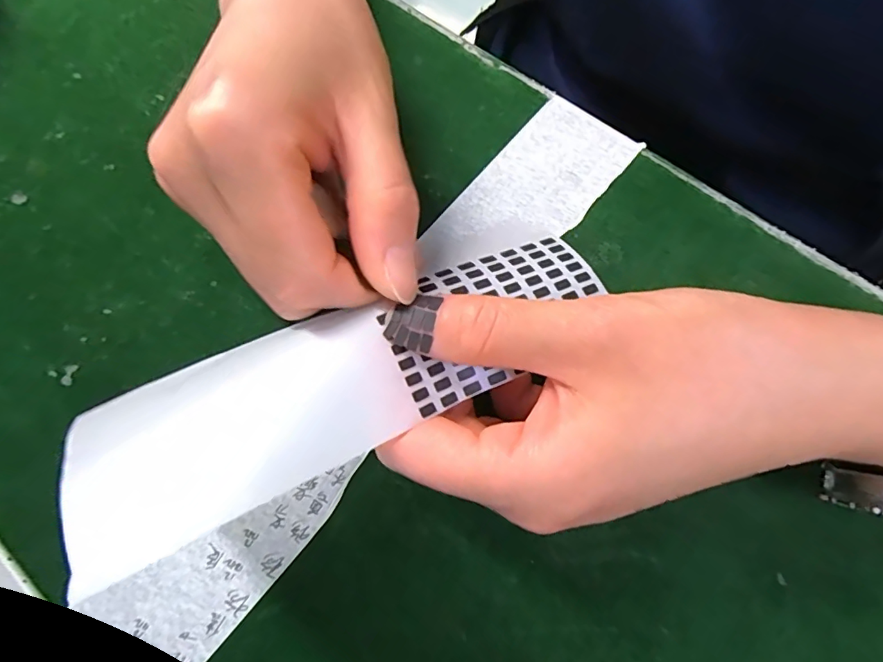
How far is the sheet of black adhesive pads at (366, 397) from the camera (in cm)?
15.0
